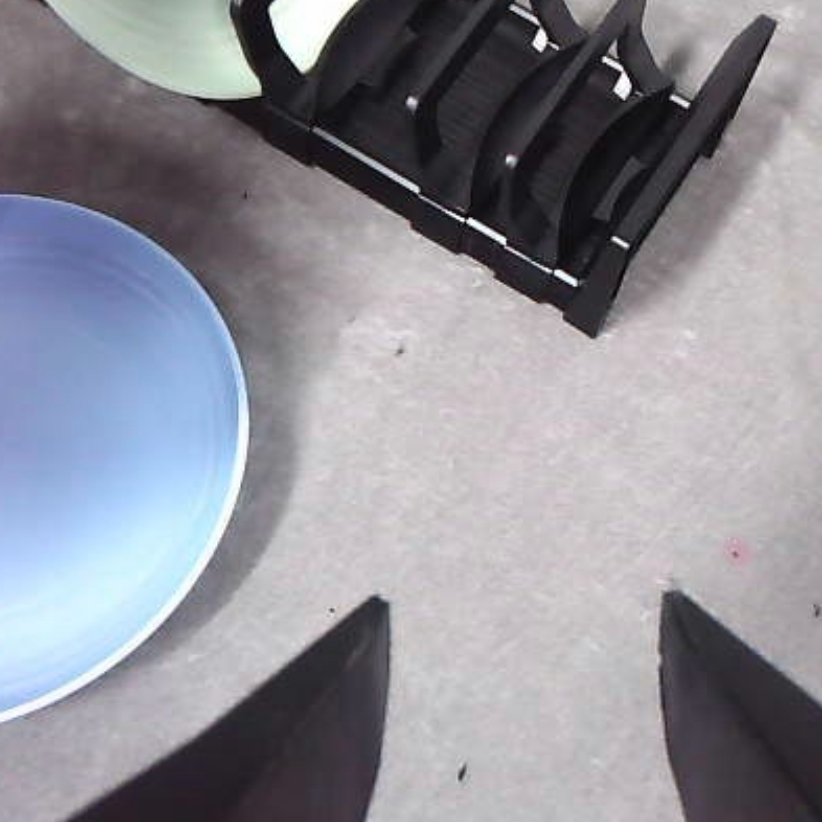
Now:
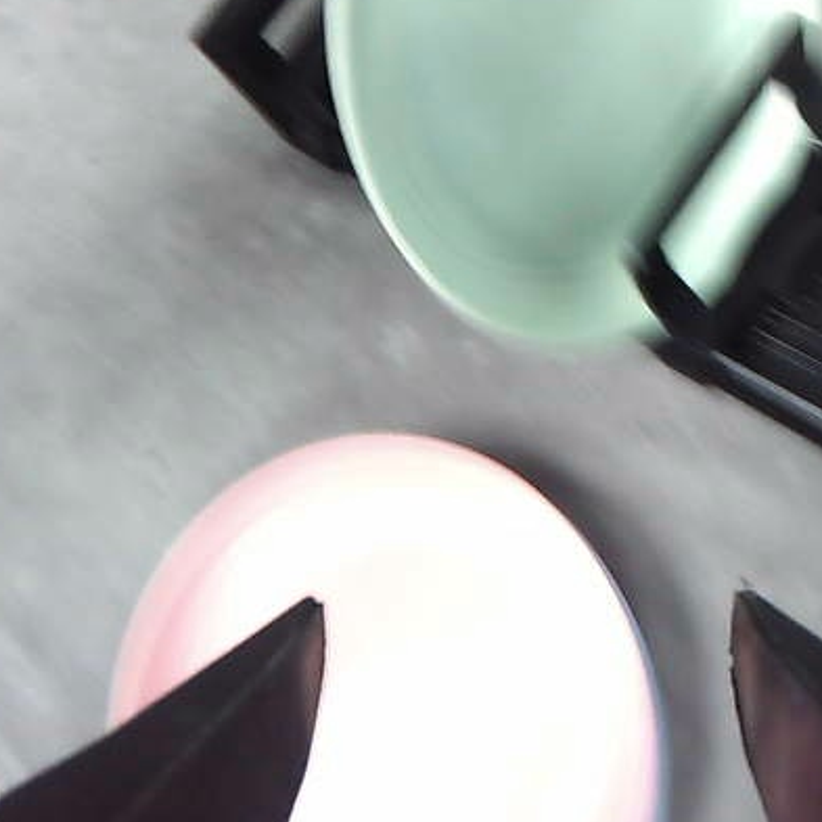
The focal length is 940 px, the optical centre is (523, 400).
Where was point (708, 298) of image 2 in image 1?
[303, 68]
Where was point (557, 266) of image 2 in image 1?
[165, 16]
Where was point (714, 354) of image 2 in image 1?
[311, 129]
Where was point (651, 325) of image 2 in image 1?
[255, 89]
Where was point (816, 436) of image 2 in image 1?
[394, 202]
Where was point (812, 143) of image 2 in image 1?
out of view
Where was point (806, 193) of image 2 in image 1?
out of view
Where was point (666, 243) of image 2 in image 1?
[270, 13]
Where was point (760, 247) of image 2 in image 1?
[354, 38]
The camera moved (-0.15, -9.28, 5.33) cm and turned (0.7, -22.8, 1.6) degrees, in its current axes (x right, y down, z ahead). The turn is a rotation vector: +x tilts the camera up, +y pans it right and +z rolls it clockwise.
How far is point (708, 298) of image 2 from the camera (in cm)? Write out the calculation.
In image 1: (303, 68)
Lens distortion: small
Without the rotation = (303, 68) rotated by (-0.7, 22.8, -1.6) degrees = (674, 87)
Disparity in y = 87 − 298 = -211 px
Pixels from centre = 87 − 400 = -313 px
Depth = (focal length × move down − pixels from centre × move ahead) / disparity = (940 × (-9.28) − (-313) × 5.33) / (-211) = (-8723.2 − (-1668.29)) / (-211) = -7054.91 / (-211) = 33.4 cm
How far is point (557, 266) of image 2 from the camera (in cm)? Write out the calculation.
In image 1: (165, 16)
Lens distortion: small
Without the rotation = (165, 16) rotated by (-0.7, 22.8, -1.6) degrees = (546, 59)
Disparity in y = 59 − 266 = -207 px
Pixels from centre = 59 − 400 = -341 px
Depth = (focal length × move down − pixels from centre × move ahead) / disparity = (940 × (-9.28) − (-341) × 5.33) / (-207) = (-8723.2 − (-1817.53)) / (-207) = -6905.67 / (-207) = 33.4 cm
